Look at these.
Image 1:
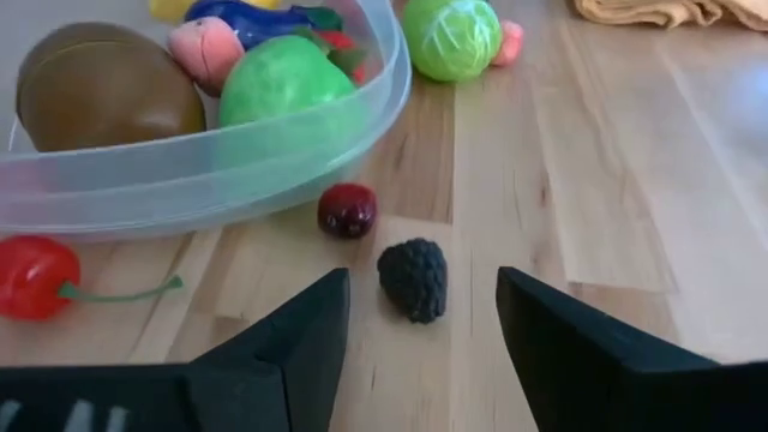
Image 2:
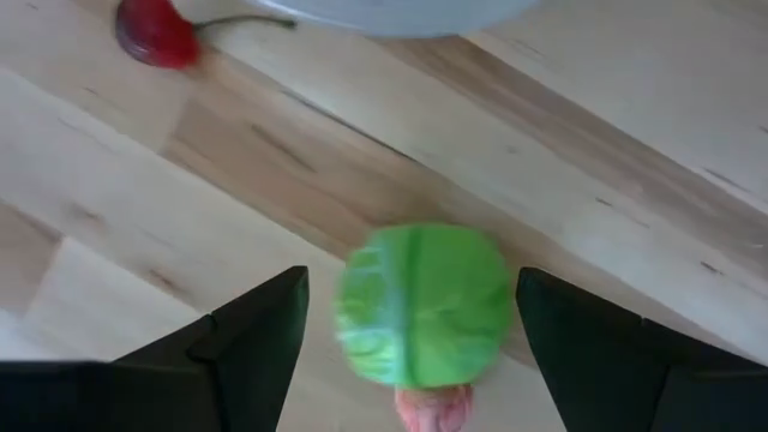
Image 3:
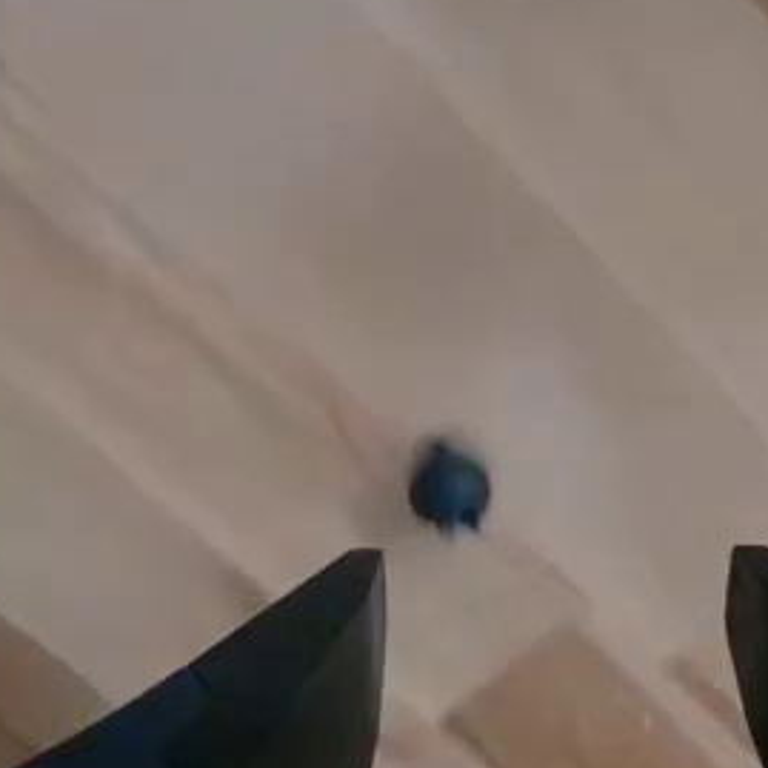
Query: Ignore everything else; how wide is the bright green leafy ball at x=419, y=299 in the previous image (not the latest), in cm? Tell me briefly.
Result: It's about 5.0cm across.
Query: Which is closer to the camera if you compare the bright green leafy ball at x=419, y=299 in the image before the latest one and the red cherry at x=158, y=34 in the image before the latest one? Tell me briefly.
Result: Closer: the bright green leafy ball
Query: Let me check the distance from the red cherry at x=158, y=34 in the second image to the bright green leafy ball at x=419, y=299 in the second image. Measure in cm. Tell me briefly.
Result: They're about 11.5cm apart.
